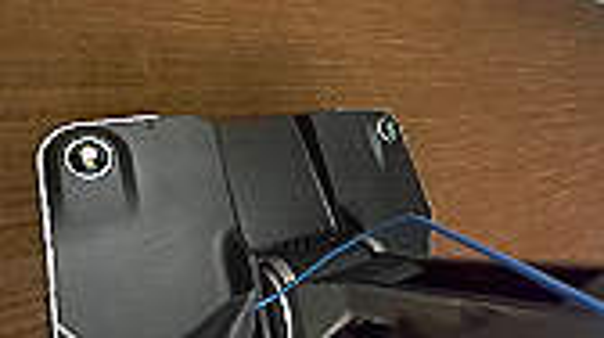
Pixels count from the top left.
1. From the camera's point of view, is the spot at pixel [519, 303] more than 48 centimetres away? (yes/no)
no
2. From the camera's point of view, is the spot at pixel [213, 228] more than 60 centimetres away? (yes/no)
no
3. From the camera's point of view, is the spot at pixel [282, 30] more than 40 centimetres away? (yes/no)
yes
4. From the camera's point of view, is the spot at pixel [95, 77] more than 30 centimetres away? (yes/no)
yes
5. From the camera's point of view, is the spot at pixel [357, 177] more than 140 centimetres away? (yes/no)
no
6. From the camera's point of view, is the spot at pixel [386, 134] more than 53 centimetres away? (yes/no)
yes
